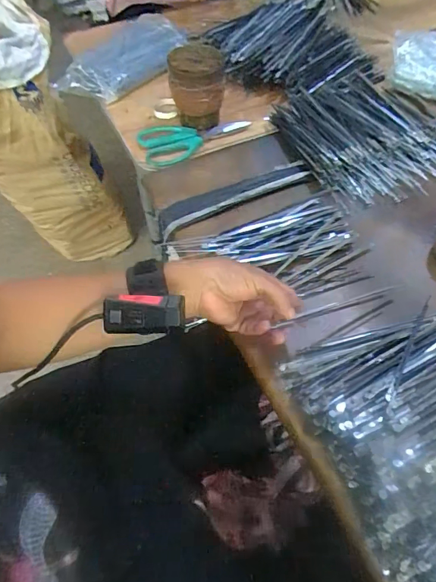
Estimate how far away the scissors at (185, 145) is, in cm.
68.4
